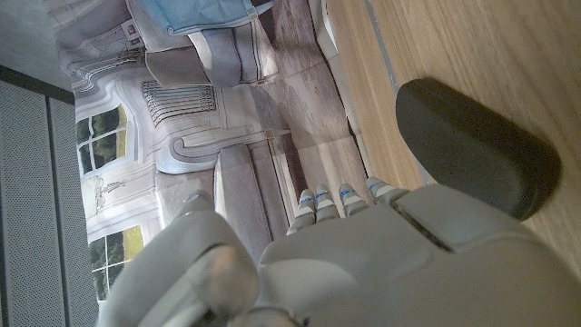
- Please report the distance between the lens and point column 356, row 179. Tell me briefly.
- Roughly 53.6 cm.
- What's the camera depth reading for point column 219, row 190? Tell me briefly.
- 49.7 cm or so.
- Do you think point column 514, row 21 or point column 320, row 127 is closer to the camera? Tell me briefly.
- Point column 514, row 21, by the look of it.
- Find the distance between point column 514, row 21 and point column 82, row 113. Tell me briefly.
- Straight line: 96.3 cm.
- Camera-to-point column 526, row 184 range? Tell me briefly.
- It's roughly 12.3 cm from the lens.
